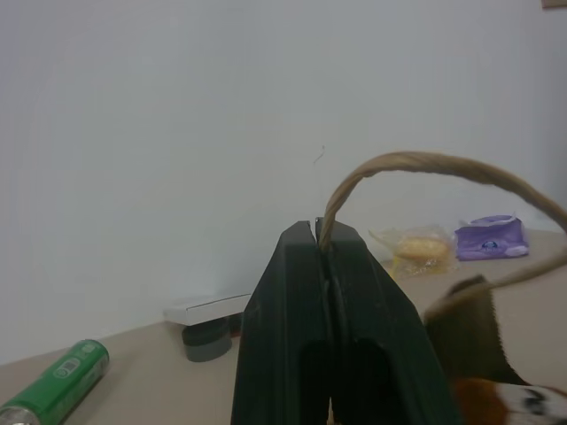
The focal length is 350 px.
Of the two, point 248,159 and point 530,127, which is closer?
point 248,159

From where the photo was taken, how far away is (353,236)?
0.08 m

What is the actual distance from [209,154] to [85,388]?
389 millimetres

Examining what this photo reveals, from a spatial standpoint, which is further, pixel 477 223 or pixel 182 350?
pixel 477 223

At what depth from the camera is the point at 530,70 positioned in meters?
0.81

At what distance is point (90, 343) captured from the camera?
46.8cm

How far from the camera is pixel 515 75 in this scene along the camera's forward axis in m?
0.80

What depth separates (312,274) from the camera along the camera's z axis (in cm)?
6.8

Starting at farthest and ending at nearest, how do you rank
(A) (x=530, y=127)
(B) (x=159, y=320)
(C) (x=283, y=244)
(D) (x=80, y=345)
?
(A) (x=530, y=127) > (B) (x=159, y=320) > (D) (x=80, y=345) > (C) (x=283, y=244)

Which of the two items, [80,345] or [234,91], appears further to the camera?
[234,91]

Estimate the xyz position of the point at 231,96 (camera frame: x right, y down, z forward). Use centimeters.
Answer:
(-9.3, -20.5, 62.0)

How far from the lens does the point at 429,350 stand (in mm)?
59

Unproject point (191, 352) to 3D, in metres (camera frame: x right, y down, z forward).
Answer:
(-0.123, 0.189, 0.464)

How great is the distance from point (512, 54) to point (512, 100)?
106 mm

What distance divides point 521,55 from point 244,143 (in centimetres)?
69.2

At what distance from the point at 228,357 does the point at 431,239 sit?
1.298 ft

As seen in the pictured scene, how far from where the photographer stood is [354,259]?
0.234 ft

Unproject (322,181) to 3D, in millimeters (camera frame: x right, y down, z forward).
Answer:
(73, -60, 678)

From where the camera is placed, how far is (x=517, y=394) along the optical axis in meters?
0.16

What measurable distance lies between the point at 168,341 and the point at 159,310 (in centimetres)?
8.4

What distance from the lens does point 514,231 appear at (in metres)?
0.63

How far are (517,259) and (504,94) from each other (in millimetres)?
421

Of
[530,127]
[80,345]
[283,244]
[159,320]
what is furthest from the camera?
[530,127]
